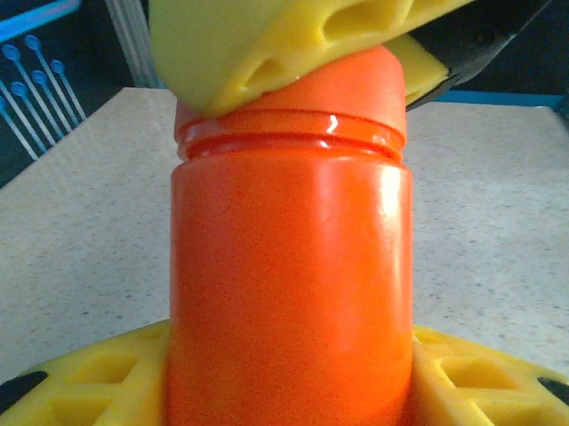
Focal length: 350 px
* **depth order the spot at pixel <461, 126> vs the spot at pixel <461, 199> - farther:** the spot at pixel <461, 126>
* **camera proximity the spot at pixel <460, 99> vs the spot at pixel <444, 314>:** the spot at pixel <444, 314>
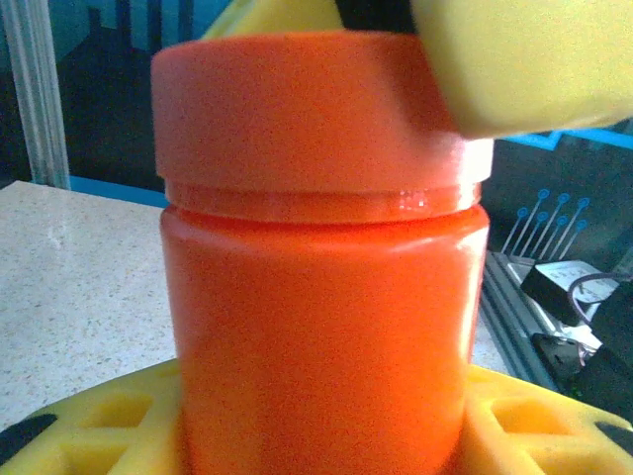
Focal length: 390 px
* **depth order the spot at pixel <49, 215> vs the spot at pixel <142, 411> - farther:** the spot at pixel <49, 215>
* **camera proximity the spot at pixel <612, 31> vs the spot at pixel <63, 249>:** the spot at pixel <612, 31>
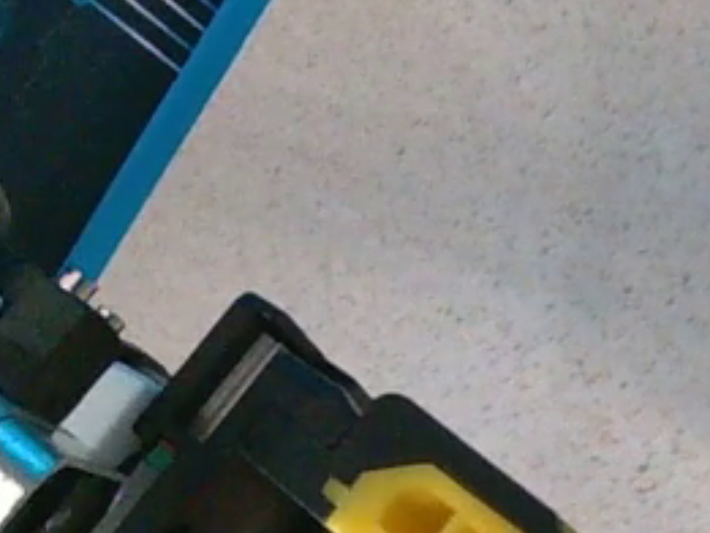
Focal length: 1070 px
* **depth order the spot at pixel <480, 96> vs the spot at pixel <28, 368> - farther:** the spot at pixel <480, 96>
